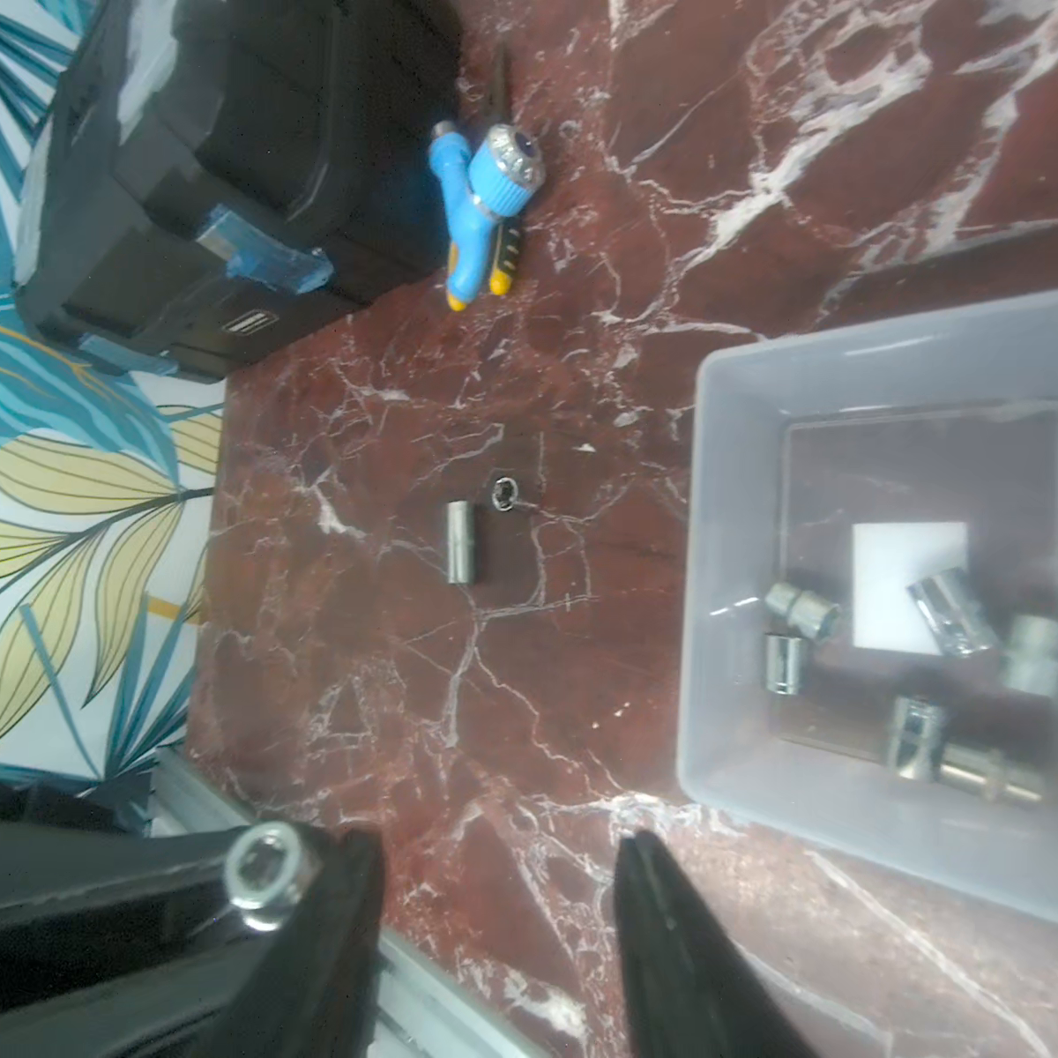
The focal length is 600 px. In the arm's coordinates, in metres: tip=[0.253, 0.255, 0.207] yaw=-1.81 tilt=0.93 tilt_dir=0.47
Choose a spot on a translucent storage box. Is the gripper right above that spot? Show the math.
Translucent storage box: at (941, 438)
Spot straight below the gripper: (818, 734)
Error right in the picture: about 0.052 m
Error up in the picture: about 0.103 m
Picture right, in the arm's axes = (cos(yaw), sin(yaw)) = (cos(-1.81), sin(-1.81)) = (-0.237, -0.972)
Picture up, in the arm's axes = (-sin(yaw), cos(yaw)) = (0.972, -0.237)
Move = error right * picture right + error up * picture up = 0.052 * (-0.237, -0.972) + 0.103 * (0.972, -0.237) = (0.088, -0.075) m
Goal = tip + move = (0.253, 0.255) + (0.088, -0.075) = (0.341, 0.180) m
Length of the move = sqrt(0.088^2 + (-0.075)^2) = 0.116 m
Lined up (within 0.02 m)? 0.116 >= 0.02, so no
